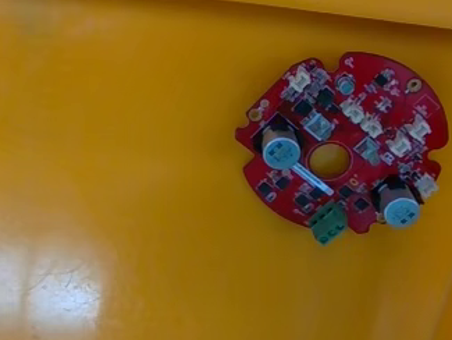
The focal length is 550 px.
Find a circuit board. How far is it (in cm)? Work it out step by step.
Pixel: (385, 121)
Endpoints: (241, 142), (445, 142)
Size in pixels = 445 - 241 = 204 px
Actual size ≈ 9.1 cm
Distance from the camera = focal length · actual size / size in pixels = 550 · 9.1 / 204 = 24.5 cm
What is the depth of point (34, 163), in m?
0.26
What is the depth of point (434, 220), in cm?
27.4
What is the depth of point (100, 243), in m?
0.28
